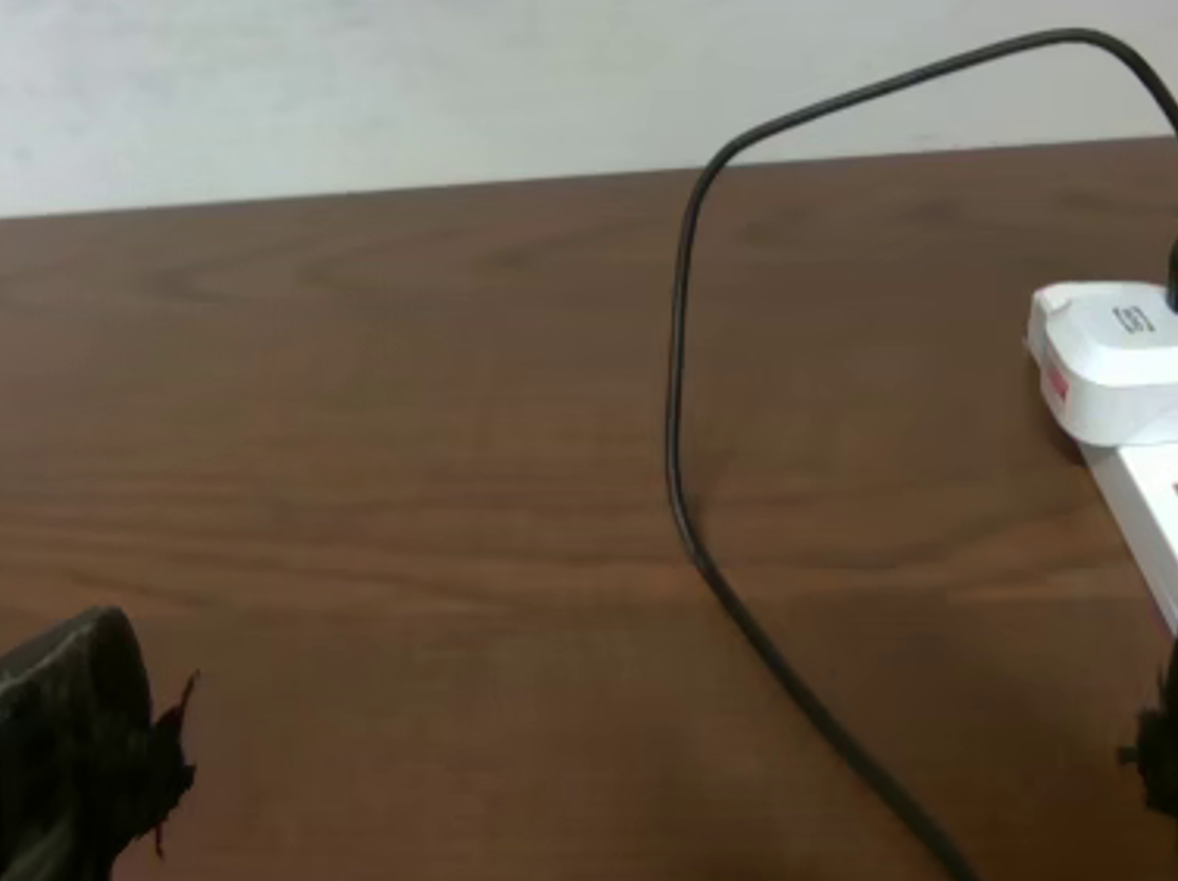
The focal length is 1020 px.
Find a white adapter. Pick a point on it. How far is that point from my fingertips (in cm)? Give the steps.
Where the fingertips would meet: at (635, 698), depth ≈ 9.5 cm
White adapter: at (1157, 373), depth ≈ 31.6 cm
Forward = object depth - fingertip depth = 31.6 - 9.5 = 22.1 cm
Right of the fingertips ≈ 16.3 cm
Down from the fingertips ≈ -2.0 cm
Total distance = √(forward² + right² + down²) = √(22.1² + 16.3² + (-2.0)²) = 27.5 cm
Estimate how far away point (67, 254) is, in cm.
61.2
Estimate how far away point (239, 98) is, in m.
0.620
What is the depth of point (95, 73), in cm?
61.6
